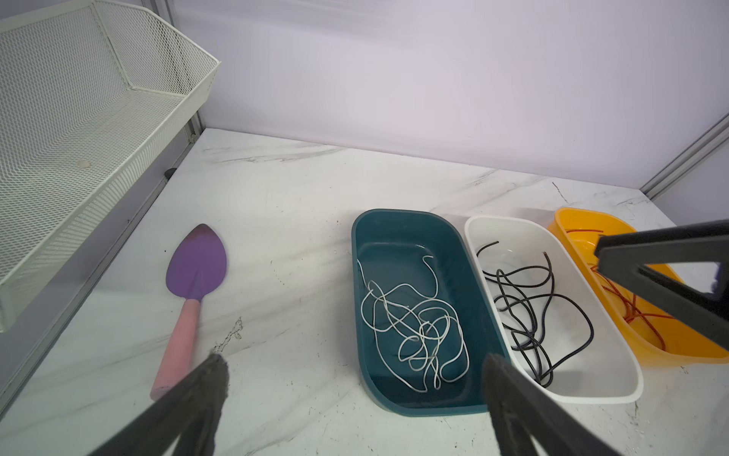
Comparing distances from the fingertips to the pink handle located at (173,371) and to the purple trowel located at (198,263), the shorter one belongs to the pink handle.
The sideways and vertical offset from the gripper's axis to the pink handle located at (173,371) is 17 centimetres left and 14 centimetres down.
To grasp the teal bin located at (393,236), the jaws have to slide right.
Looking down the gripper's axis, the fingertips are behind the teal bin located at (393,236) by 30 centimetres.
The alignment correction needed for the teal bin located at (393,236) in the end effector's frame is 6 centimetres right and 11 centimetres down.
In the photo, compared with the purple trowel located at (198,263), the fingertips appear lower.
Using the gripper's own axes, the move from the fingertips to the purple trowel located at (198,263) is 21 centimetres left, 11 centimetres down and 23 centimetres forward.
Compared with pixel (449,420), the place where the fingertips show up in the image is higher.
